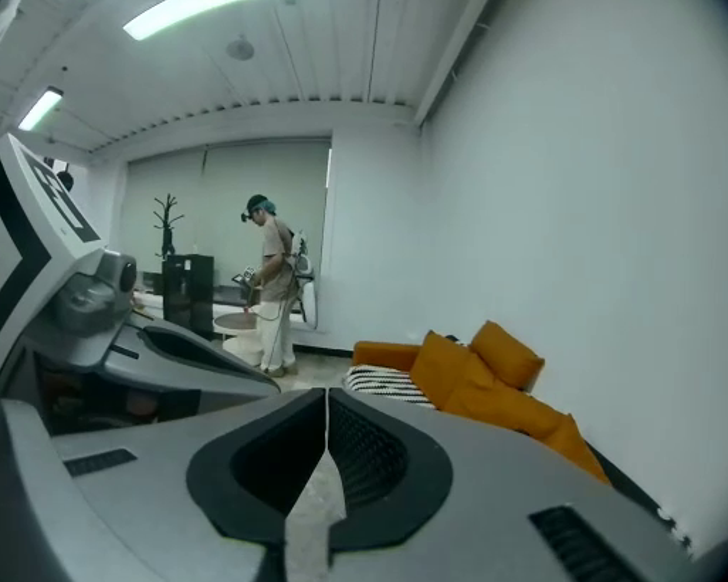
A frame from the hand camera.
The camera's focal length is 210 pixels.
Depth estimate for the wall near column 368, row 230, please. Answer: approximately 2.40 meters
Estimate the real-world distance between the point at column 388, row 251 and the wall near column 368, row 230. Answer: approximately 0.33 meters
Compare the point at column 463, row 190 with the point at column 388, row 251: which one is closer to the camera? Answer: the point at column 463, row 190
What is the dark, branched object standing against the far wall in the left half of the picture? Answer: A coat rack.
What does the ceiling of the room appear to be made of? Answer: The ceiling appears to be made of white ribbed or corrugated panels, probably metal.
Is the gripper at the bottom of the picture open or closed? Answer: The gripper appears to be closed, with its tips meeting at the centre.
